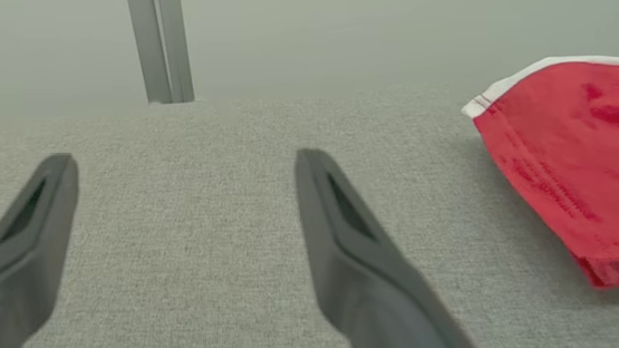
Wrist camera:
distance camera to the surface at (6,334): 70 millimetres.
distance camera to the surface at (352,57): 806 millimetres.
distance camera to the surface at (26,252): 78 millimetres.
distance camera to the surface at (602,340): 276 millimetres.
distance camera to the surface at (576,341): 276 millimetres.
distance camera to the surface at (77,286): 291 millimetres.
